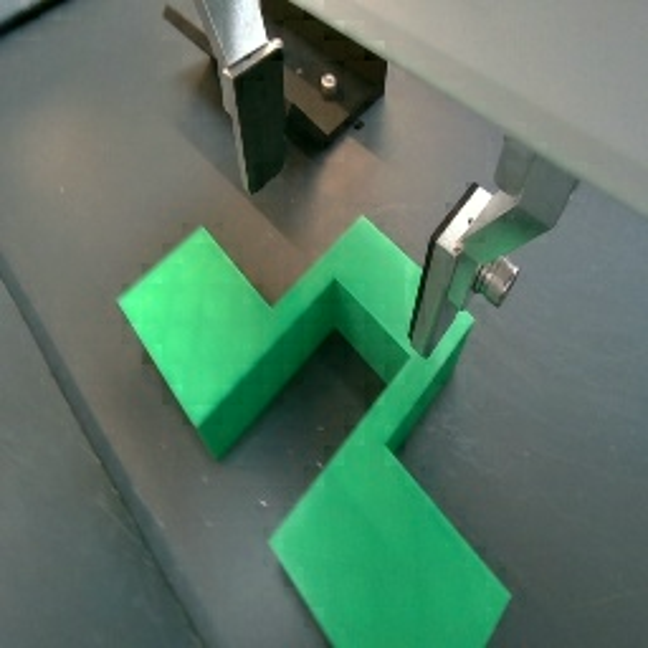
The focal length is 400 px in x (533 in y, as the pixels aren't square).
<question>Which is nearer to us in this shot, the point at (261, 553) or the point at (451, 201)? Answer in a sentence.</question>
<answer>Pretty sure it's the point at (261, 553).</answer>
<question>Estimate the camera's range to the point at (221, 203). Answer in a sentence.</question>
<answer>Its depth is about 23.3 centimeters.</answer>
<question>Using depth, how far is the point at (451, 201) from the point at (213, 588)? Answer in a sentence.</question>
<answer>It comes to 18.9 centimeters.</answer>
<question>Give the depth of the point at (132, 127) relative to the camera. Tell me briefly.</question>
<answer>Maybe 26.6 centimeters.</answer>
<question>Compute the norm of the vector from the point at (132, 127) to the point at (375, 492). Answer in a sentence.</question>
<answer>They're about 24.3 centimeters apart.</answer>
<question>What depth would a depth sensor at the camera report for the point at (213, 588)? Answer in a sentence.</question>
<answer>It's roughly 14.9 centimeters from the lens.</answer>
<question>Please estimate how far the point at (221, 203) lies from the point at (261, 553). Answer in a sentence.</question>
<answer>I'd say 14.8 centimeters.</answer>
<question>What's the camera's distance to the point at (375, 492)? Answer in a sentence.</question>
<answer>It's roughly 13.2 centimeters from the lens.</answer>
